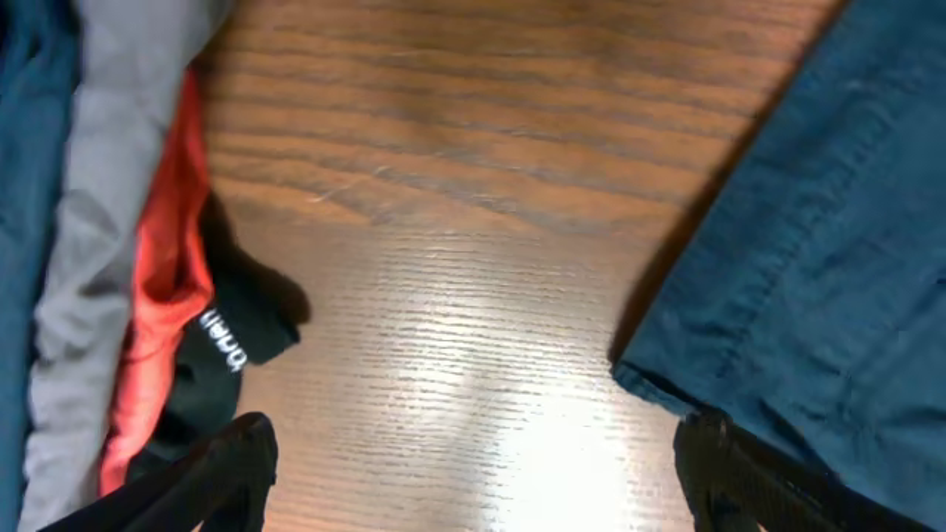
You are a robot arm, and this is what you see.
[request] Starting from the middle of the photo, should the arm slide right or left to touch the fabric at (172,285)?
[reply] left
[request] Someone sees this photo reflected in a mirror. Which half, left or right, should they look at to find the fabric at (172,285)?
[reply] right
